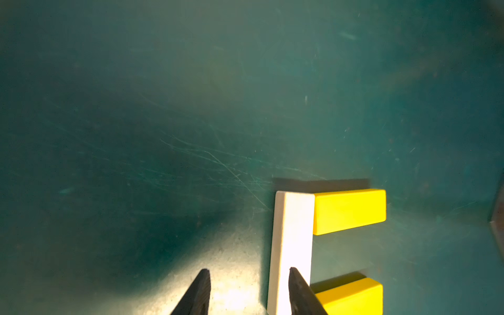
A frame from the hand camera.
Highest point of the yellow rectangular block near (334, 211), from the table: 15 mm
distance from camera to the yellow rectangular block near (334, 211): 139 mm
